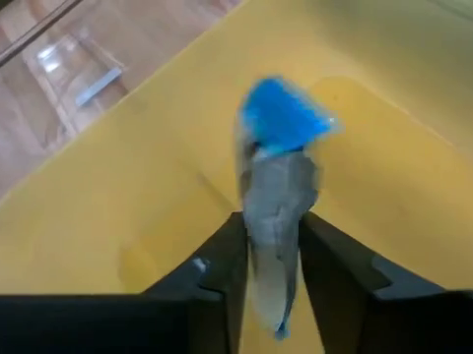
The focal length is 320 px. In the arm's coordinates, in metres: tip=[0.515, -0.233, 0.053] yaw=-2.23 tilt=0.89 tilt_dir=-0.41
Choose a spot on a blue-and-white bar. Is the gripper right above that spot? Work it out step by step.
Blue-and-white bar: at (275, 187)
Spot straight below the gripper: (279, 229)
Gap right in the picture ≈ 0.004 m
Gap up in the picture ≈ 0.005 m
Picture right, in the arm's axes = (cos(yaw), sin(yaw)) = (cos(-2.23), sin(-2.23)) = (-0.612, -0.790)
Picture up, in the arm's axes = (-sin(yaw), cos(yaw)) = (0.790, -0.612)
Move = gap right × picture right + gap up × picture up = 0.004 × (-0.612, -0.790) + 0.005 × (0.790, -0.612) = (0.002, -0.006) m
Goal = tip + move = (0.515, -0.233) + (0.002, -0.006) = (0.517, -0.239) m
Distance to move = √(0.002² + (-0.006)²) = 0.006 m
Lined up (within 0.02 m)? 0.006 < 0.02, so yes
